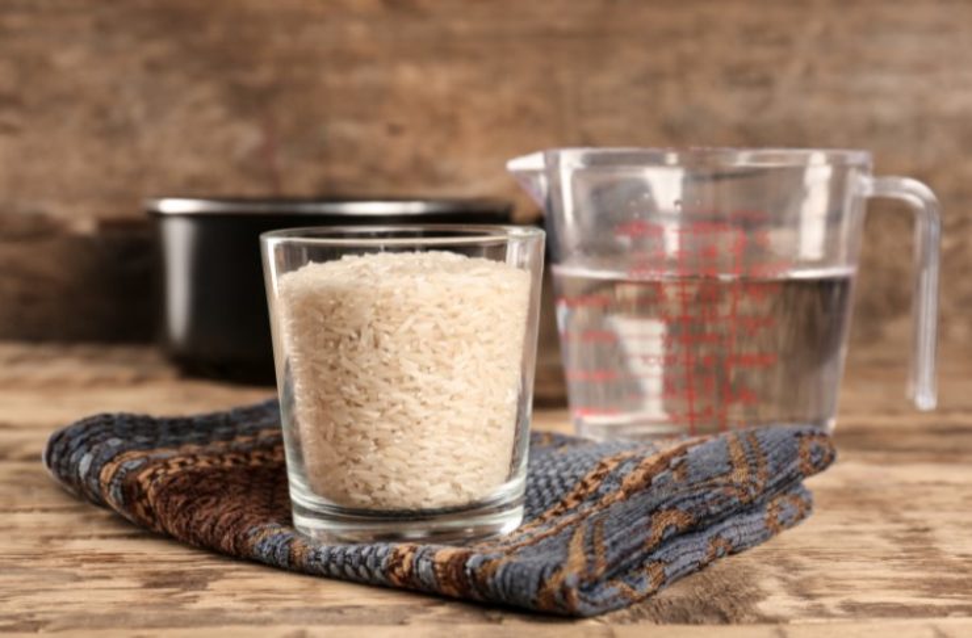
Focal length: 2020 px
Ranking the water in measuring cup at (x=700, y=349) and the black pot at (x=235, y=273) by depth, the farther comes out as the black pot.
Ranking the glass of rice at (x=405, y=376) and pixel (x=448, y=213) by depth, the farther comes out as pixel (x=448, y=213).
Ranking pixel (x=445, y=385) and pixel (x=217, y=238) by depth, the farther comes out as pixel (x=217, y=238).
The straight-line distance between the black pot at (x=235, y=273) and the glass of rice at (x=405, y=376) is 309mm.
From the look of it, pixel (x=780, y=464) is 685mm from the camera.
